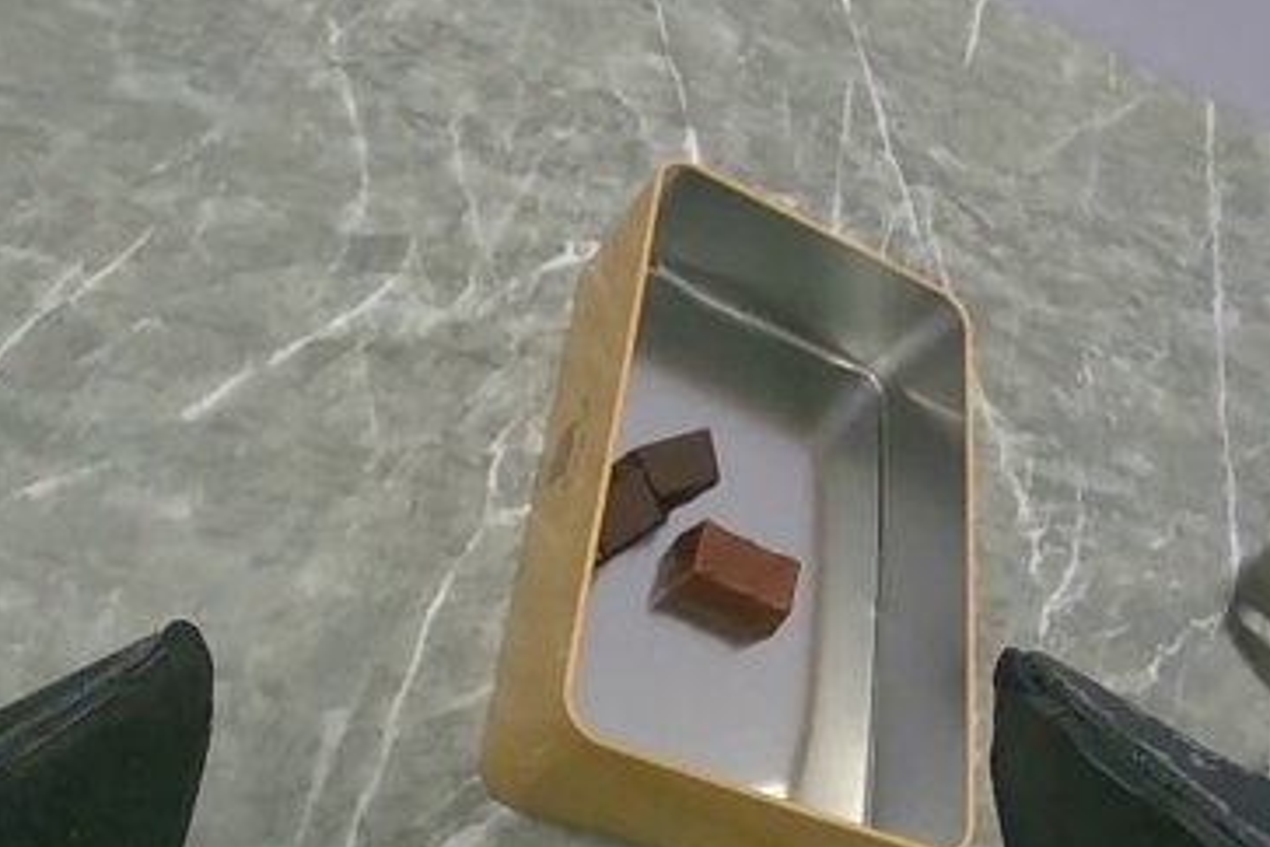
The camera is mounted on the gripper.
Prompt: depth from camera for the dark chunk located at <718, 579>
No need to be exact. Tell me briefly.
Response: Estimated at 38 centimeters.

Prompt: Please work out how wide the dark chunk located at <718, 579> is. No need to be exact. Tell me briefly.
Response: Roughly 4 centimeters.

